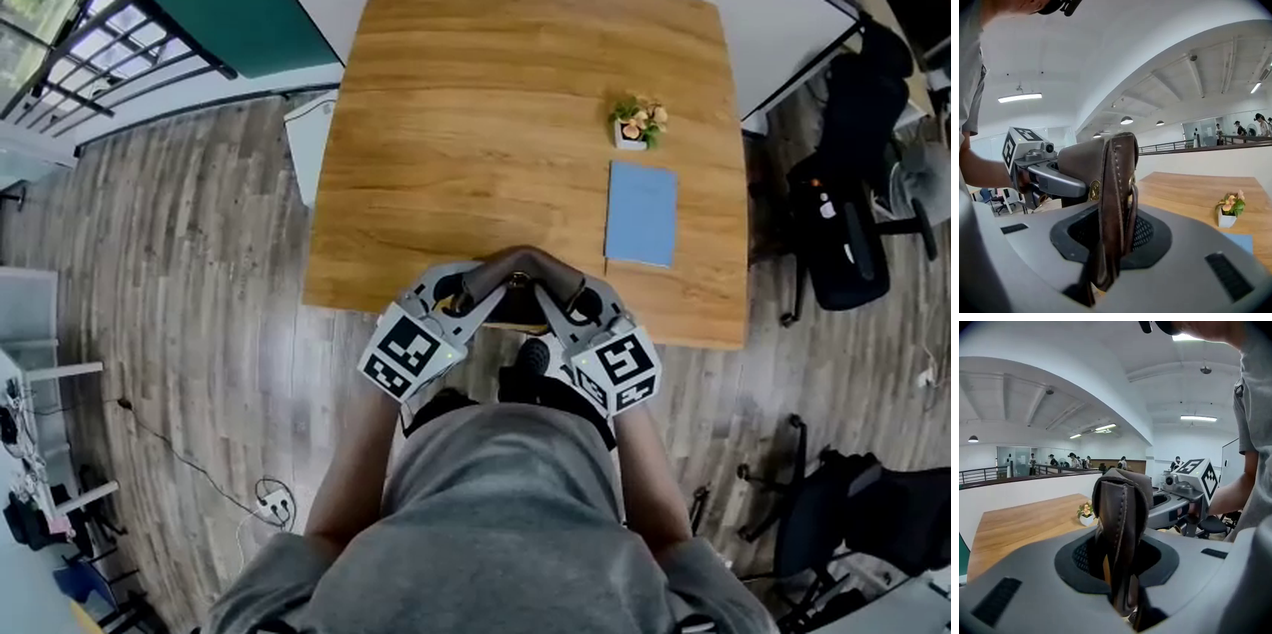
Where along the depth axis is the surface at <1080, 415>, counting from the camera?
1: 13.9 metres
2: 7.3 metres
3: 2.0 metres
4: 3.8 metres
4
Where along the depth axis is the surface at <1169, 455>, counting from the camera?
1: 7.4 metres
2: 28.2 metres
3: 3.8 metres
4: 14.4 metres
3
depth of the surface at <1155, 408>
1: 6.1 metres
2: 2.8 metres
2
